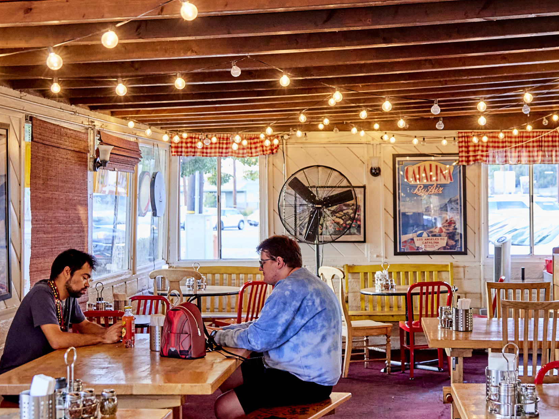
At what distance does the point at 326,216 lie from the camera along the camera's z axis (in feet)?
37.1

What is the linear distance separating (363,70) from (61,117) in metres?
3.35

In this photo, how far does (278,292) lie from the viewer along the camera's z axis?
4.70 metres

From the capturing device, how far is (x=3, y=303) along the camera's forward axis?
23.8 ft

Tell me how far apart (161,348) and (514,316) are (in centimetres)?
228

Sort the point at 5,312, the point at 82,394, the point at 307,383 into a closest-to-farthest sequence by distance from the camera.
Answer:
the point at 82,394
the point at 307,383
the point at 5,312

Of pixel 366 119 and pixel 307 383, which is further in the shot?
pixel 366 119

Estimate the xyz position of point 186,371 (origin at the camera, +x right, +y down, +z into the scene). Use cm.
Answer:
(-49, 86, 445)

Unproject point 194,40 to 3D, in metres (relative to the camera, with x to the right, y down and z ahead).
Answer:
(-0.58, -1.18, 5.73)

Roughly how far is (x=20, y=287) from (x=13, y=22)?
323cm

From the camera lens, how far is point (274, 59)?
21.0 ft

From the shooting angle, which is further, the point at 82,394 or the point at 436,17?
the point at 436,17

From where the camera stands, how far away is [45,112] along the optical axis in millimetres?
8120

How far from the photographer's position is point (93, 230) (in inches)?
369

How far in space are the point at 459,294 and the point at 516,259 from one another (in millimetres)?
963

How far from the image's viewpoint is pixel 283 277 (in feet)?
16.1

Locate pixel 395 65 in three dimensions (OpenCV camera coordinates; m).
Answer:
(0.95, -1.17, 6.59)

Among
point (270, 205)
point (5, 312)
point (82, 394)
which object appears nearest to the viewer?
point (82, 394)

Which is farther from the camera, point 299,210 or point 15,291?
point 299,210

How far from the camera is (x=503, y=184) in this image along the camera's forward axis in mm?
11182

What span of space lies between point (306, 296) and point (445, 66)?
2649mm

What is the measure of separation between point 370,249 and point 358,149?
1.42 meters

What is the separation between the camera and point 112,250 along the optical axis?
32.9ft
